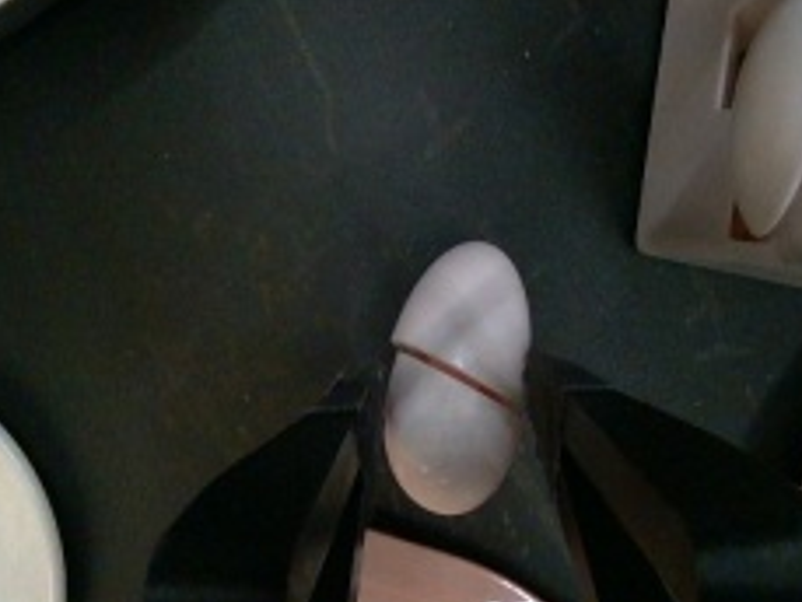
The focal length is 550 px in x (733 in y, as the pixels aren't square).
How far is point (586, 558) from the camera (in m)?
0.116
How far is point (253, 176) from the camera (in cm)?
17.2
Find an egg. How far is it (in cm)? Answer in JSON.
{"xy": [453, 425], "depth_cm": 14.0}
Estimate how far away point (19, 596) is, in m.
0.167
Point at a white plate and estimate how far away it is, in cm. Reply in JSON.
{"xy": [22, 558], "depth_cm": 16.6}
